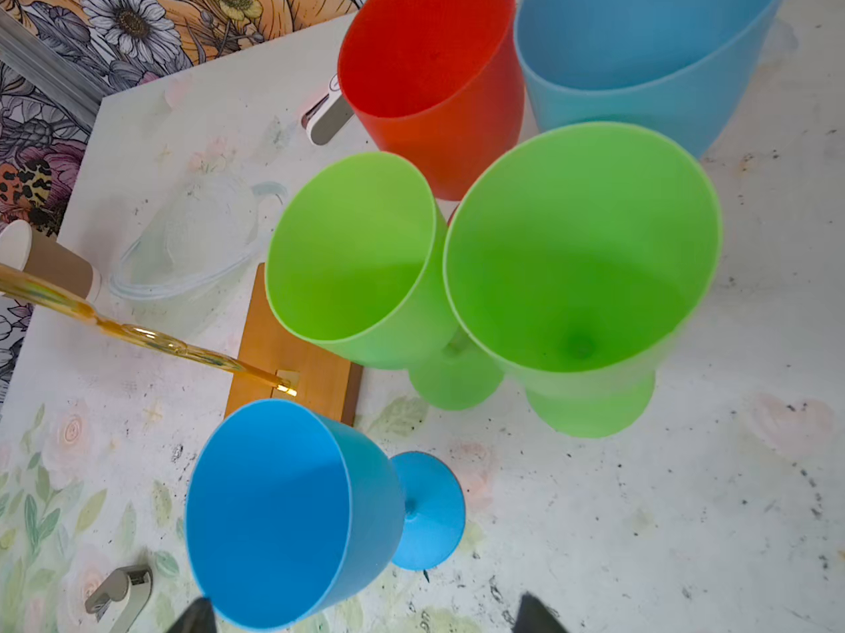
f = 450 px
- left/right shift for the blue bowl @ 644,22: 12.8 cm to the right
- fingers-to-blue bowl @ 644,22 vertical offset, tool frame: 12.6 cm up
- the blue bowl @ 644,22 forward separation from fingertips along the gripper's pointing direction: 18.0 cm
